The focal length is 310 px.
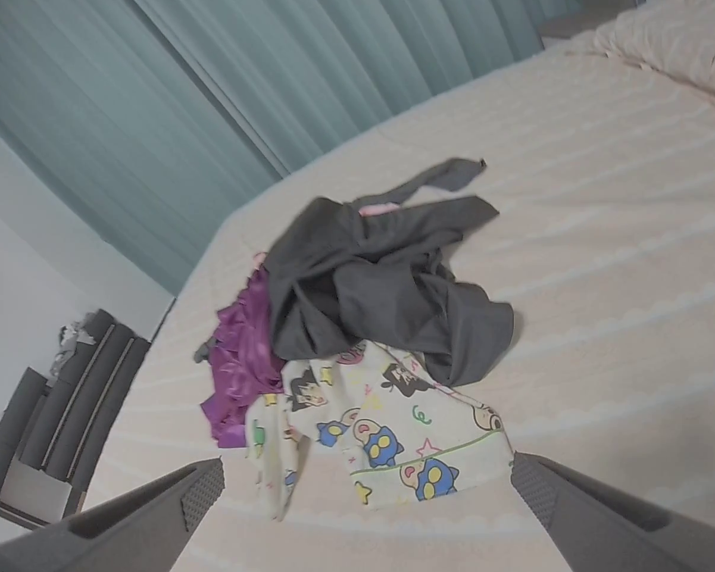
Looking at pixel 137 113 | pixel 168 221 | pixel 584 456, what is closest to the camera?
pixel 584 456

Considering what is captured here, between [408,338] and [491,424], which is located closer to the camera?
[491,424]

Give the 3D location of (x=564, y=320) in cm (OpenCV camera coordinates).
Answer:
(19.3, 3.0, 25.4)

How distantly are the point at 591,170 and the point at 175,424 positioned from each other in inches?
32.88

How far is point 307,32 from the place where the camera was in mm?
1098

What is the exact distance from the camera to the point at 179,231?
1.928 m

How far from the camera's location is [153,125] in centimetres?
139.9

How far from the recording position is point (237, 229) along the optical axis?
1.169 meters

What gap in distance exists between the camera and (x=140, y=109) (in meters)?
1.326

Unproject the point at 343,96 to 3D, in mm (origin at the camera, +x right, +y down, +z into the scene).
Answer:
(-63, -861, 1290)

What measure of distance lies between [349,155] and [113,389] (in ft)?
7.138

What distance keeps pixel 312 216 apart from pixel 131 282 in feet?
7.930

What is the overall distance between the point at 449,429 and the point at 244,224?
1101 mm

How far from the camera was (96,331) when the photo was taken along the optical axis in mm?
1790

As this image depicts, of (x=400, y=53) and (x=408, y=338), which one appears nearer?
(x=408, y=338)

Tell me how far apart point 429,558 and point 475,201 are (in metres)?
0.412

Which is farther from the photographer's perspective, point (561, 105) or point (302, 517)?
point (561, 105)

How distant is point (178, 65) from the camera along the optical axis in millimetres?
1180

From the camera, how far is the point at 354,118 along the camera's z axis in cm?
135.7

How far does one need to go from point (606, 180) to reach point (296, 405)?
1.613 ft

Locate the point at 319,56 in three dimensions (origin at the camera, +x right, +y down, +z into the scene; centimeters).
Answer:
(-16.5, -99.8, 117.2)

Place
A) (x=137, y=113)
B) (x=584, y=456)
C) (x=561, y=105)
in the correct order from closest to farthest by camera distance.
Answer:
(x=584, y=456), (x=561, y=105), (x=137, y=113)

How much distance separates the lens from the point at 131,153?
4.971 ft
